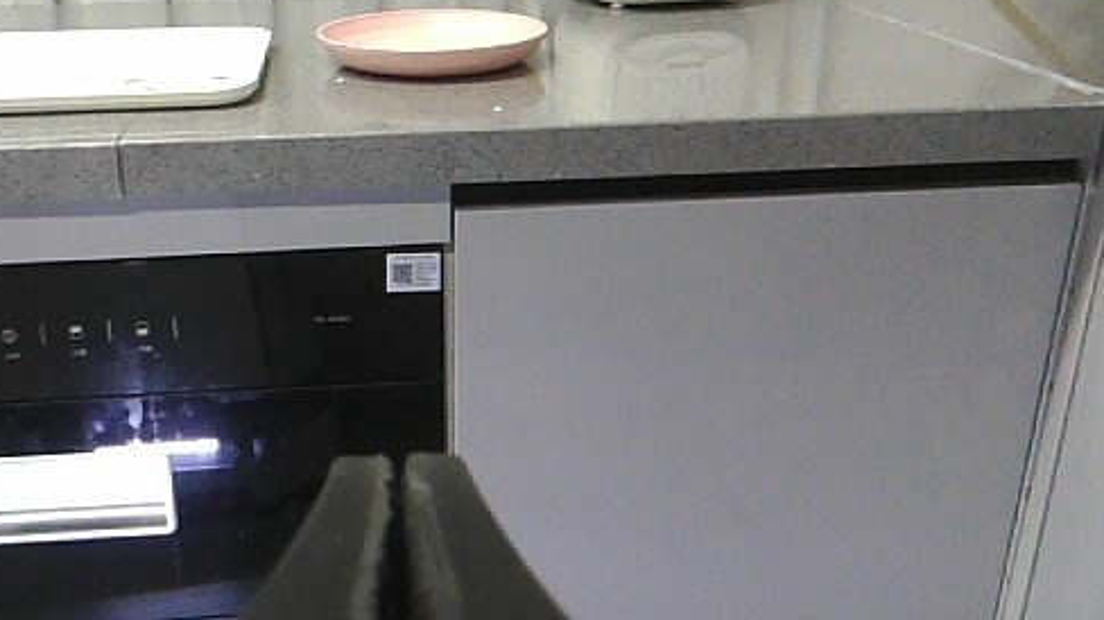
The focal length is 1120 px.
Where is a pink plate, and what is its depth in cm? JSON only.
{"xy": [469, 28], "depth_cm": 102.9}
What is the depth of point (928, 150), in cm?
78.4
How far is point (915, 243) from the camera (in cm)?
81.6
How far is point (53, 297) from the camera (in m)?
0.80
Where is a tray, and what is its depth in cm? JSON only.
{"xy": [157, 84], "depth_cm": 87.7}
